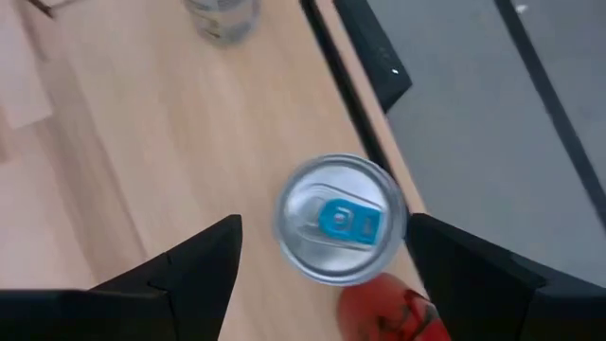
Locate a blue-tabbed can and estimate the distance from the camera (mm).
[342, 220], 123 millimeters
